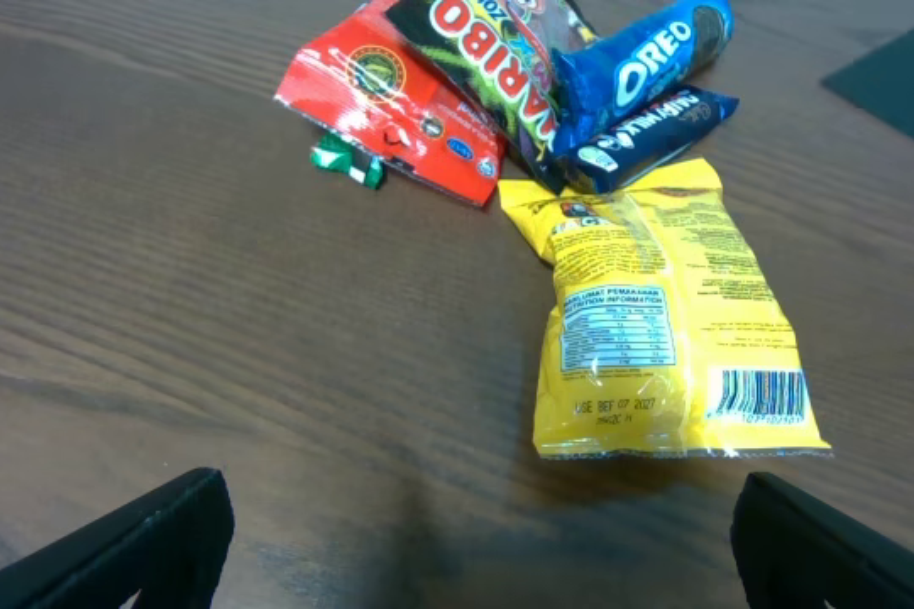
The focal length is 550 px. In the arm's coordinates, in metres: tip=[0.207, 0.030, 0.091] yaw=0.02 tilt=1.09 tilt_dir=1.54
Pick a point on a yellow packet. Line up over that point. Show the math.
Yellow packet: pixel (671, 379)
Spot straight below the gripper: (443, 594)
Gap right in the image: about 0.075 m
Gap up in the image: about 0.063 m
Image right, in the arm's axes = (cos(yaw), sin(yaw)) = (cos(0.02), sin(0.02)) = (1.000, 0.020)
Image up, in the arm's axes = (-sin(yaw), cos(yaw)) = (-0.020, 1.000)
Move = gap right * image right + gap up * image up = 0.075 * (1.000, 0.020) + 0.063 * (-0.020, 1.000) = (0.074, 0.065) m
Target = tip + move = (0.207, 0.030) + (0.074, 0.065) = (0.281, 0.095) m
Distance to move = sqrt(0.074^2 + 0.065^2) = 0.098 m
Already lined up (within 0.02 m)? 0.098 >= 0.02, so no
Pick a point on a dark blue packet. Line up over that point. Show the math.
Dark blue packet: pixel (640, 144)
Spot straight below the gripper: (443, 594)
Gap right in the image: about 0.092 m
Gap up in the image: about 0.204 m
Image right, in the arm's axes = (cos(yaw), sin(yaw)) = (cos(0.02), sin(0.02)) = (1.000, 0.020)
Image up, in the arm's axes = (-sin(yaw), cos(yaw)) = (-0.020, 1.000)
Move = gap right * image right + gap up * image up = 0.092 * (1.000, 0.020) + 0.204 * (-0.020, 1.000) = (0.088, 0.206) m
Target = tip + move = (0.207, 0.030) + (0.088, 0.206) = (0.295, 0.236) m
Distance to move = sqrt(0.088^2 + 0.206^2) = 0.224 m
Already lined up (within 0.02 m)? 0.224 >= 0.02, so no
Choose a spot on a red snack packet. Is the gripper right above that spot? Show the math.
Red snack packet: pixel (359, 85)
Spot straight below the gripper: (443, 594)
Gap right in the image: about -0.051 m
Gap up in the image: about 0.211 m
Image right, in the arm's axes = (cos(yaw), sin(yaw)) = (cos(0.02), sin(0.02)) = (1.000, 0.020)
Image up, in the arm's axes = (-sin(yaw), cos(yaw)) = (-0.020, 1.000)
Move = gap right * image right + gap up * image up = -0.051 * (1.000, 0.020) + 0.211 * (-0.020, 1.000) = (-0.055, 0.210) m
Target = tip + move = (0.207, 0.030) + (-0.055, 0.210) = (0.152, 0.240) m
Distance to move = sqrt((-0.055)^2 + 0.210^2) = 0.217 m
Lined up (within 0.02 m)? 0.217 >= 0.02, so no
